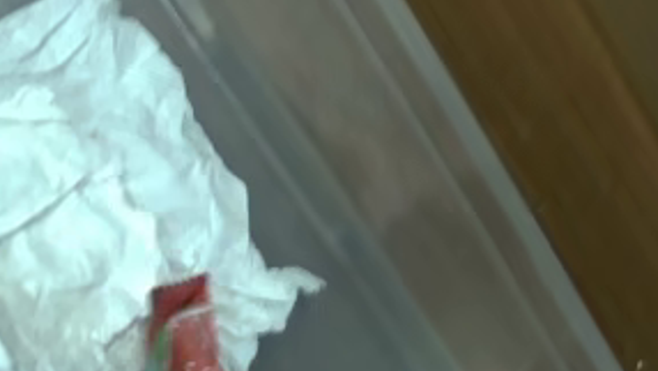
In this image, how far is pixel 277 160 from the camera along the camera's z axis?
293 millimetres

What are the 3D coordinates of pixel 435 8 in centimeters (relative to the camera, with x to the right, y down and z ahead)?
(4.7, -8.0, 34.4)

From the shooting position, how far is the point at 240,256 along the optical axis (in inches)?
10.30

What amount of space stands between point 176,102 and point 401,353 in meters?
0.136

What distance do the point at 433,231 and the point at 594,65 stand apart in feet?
0.435

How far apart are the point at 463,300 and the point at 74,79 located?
0.183 m

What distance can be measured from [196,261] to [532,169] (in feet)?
0.595

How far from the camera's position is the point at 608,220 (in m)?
0.380

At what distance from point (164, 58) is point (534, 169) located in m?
0.185

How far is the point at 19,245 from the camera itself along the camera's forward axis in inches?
8.98

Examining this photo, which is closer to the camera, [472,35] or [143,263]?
[143,263]

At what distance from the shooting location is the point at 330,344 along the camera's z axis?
29.6 cm

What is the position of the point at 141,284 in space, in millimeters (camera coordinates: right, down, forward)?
(-61, 32, 239)

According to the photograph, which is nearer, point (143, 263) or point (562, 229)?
point (143, 263)

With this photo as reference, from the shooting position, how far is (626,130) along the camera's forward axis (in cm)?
39.1

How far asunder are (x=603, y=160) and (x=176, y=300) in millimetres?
238

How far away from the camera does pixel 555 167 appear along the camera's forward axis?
1.203 feet

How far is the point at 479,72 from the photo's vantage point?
1.155 ft

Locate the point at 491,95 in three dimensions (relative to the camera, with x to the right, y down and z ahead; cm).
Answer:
(7.4, -4.1, 35.4)

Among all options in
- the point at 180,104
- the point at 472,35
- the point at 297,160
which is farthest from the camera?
the point at 472,35

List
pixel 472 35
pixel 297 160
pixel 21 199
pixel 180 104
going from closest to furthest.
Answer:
pixel 21 199
pixel 180 104
pixel 297 160
pixel 472 35

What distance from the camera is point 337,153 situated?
1.001ft

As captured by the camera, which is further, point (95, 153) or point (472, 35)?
point (472, 35)
